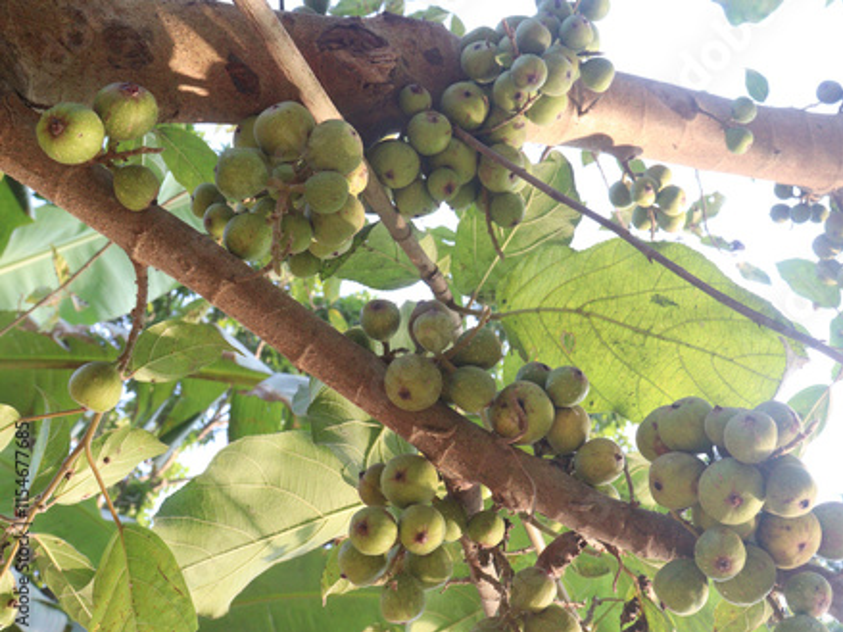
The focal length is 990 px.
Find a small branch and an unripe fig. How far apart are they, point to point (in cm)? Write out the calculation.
Small branch: at (135, 314), depth ≈ 43.2 cm
Unripe fig: at (70, 133), depth ≈ 39.4 cm
Gap in the image plane ≈ 7.3 cm
Depth gap = 43.2 − 39.4 = 3.8 cm
Distance = √(gap in the image plane² + depth gap²) = √(7.3² + 3.8²) = 8.2 cm
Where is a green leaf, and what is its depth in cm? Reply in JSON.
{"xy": [640, 329], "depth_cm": 53.7}
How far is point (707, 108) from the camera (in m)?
0.69
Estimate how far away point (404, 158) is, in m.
0.50
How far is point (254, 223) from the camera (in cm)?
44.4
